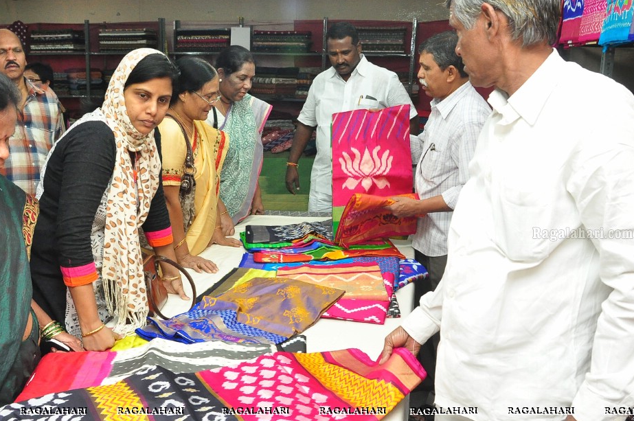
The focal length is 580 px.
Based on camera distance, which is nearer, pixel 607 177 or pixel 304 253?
pixel 607 177

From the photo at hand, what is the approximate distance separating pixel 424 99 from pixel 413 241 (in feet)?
11.5

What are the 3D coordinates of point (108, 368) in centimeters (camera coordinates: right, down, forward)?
(-57, 43, 155)

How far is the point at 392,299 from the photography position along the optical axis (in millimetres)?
2240

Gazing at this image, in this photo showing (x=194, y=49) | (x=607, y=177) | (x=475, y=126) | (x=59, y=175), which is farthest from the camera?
(x=194, y=49)

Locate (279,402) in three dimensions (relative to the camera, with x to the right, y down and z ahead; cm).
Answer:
(-9, 46, 137)

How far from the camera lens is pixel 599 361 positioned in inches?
45.8

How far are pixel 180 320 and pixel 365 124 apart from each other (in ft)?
4.67

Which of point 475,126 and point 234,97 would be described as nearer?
point 475,126

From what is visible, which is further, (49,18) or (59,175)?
(49,18)

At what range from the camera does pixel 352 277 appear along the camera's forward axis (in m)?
2.44

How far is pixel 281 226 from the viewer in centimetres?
318

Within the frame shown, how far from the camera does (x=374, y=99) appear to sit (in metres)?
3.83

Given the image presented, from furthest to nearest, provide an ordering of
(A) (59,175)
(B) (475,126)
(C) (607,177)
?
1. (B) (475,126)
2. (A) (59,175)
3. (C) (607,177)

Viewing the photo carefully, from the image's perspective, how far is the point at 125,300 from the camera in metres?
1.91

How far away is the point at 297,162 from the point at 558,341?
2.96 m

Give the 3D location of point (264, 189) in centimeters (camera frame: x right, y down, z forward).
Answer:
(-52, -21, 574)

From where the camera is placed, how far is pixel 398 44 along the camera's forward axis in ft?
19.8

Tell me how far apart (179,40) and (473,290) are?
19.6 feet

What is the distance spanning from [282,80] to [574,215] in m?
5.37

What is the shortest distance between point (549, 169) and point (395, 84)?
276 cm

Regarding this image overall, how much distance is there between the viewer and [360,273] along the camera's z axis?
2.47m

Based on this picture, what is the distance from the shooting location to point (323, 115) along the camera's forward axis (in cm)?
393
